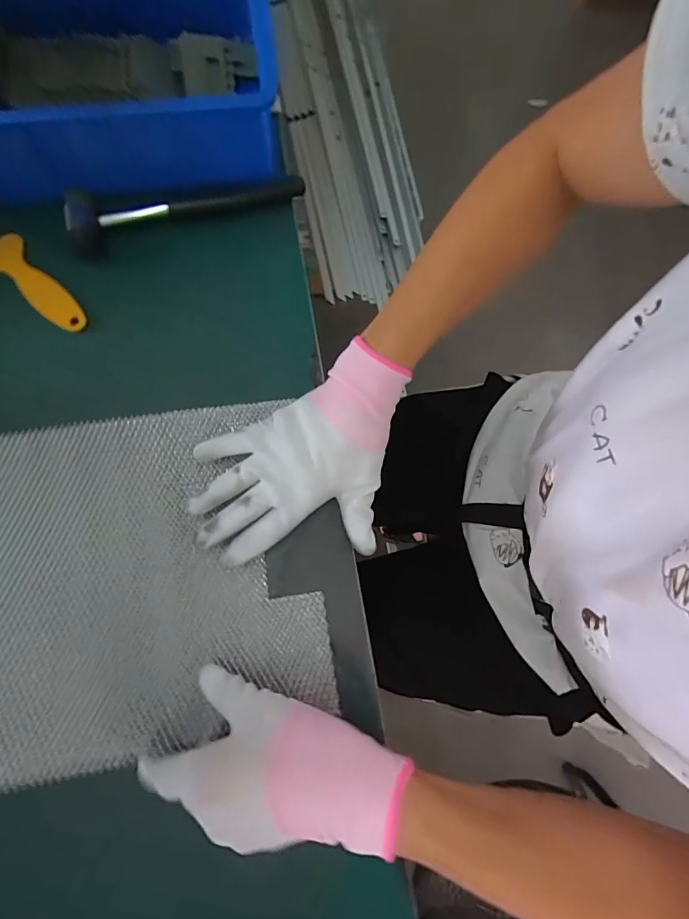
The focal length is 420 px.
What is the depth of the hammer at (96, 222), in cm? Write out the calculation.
Edges: (63, 212), (304, 193)
True size parallel to the image plane ≈ 22.6 cm
Apparent size = √((304 − 63)² + (212 − 193)²) = 242 px
Distance = focal length × true size / apparent size = 420 × 22.6 / 242 = 39.2 cm
